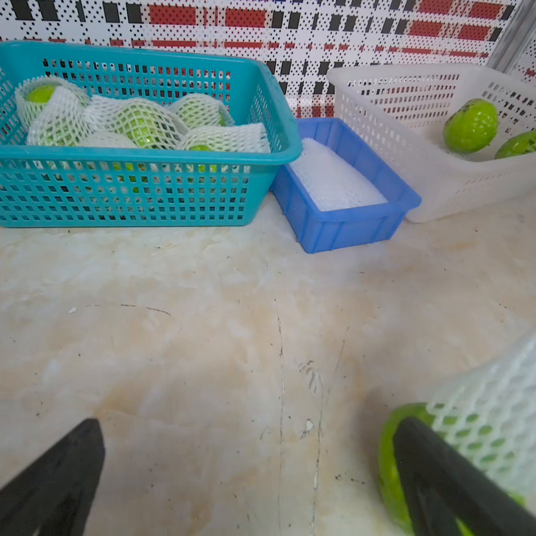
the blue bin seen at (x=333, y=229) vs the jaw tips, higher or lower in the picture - higher
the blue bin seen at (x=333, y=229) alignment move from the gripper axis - right: 92 mm, down: 26 mm
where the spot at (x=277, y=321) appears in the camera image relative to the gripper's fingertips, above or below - above
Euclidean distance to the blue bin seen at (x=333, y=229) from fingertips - 259 mm
